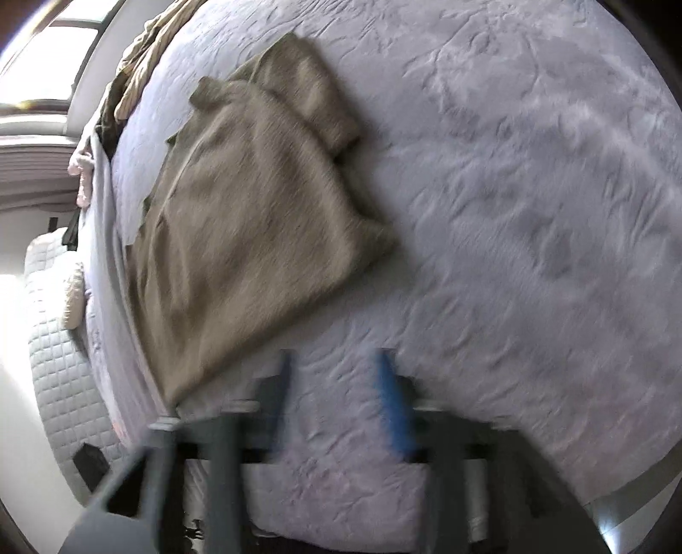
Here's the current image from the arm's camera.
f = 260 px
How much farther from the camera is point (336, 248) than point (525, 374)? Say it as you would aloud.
Four centimetres
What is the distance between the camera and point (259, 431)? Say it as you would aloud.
Seven centimetres
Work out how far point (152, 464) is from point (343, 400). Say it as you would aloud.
Eleven centimetres
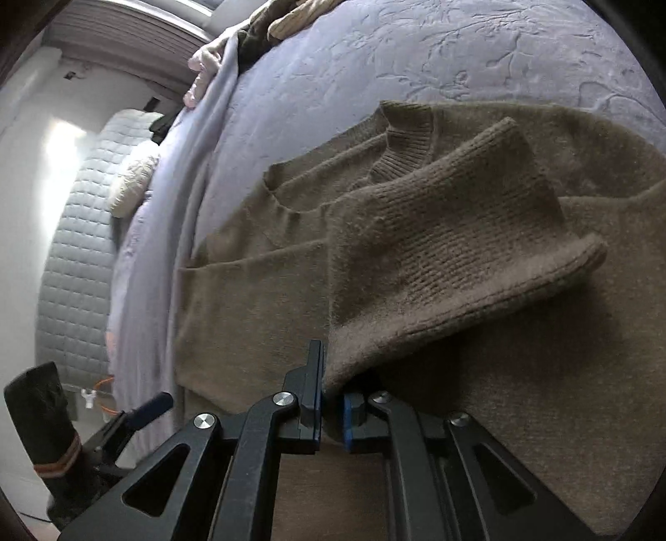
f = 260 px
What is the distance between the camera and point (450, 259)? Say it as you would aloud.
Ten centimetres
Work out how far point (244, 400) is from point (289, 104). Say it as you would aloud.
Twenty-nine centimetres
